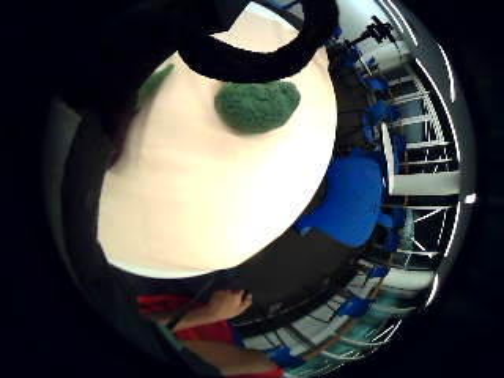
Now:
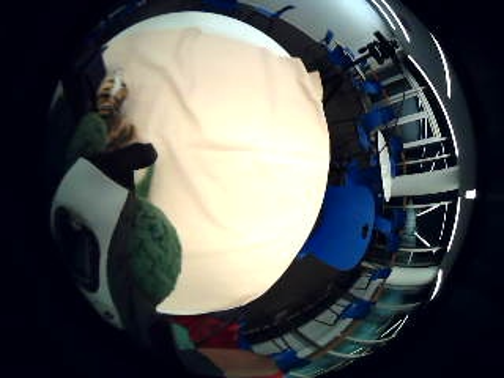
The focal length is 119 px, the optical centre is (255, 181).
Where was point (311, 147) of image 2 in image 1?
[317, 96]
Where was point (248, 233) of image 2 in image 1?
[253, 151]
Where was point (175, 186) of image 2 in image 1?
[184, 87]
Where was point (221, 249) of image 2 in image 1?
[219, 163]
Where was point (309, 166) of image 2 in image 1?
[317, 110]
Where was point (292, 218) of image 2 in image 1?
[301, 153]
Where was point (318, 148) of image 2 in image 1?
[325, 101]
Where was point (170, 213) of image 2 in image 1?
[171, 110]
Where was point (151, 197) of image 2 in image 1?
[157, 95]
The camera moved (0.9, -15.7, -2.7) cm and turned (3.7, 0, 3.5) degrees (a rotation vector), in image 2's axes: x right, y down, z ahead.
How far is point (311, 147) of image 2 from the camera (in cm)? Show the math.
Match in image 1: (317, 96)
Lens distortion: too large to triangulate
Depth ~ 34.0 cm
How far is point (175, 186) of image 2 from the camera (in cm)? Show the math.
Match in image 1: (184, 87)
Lens distortion: too large to triangulate
Depth ~ 18.9 cm
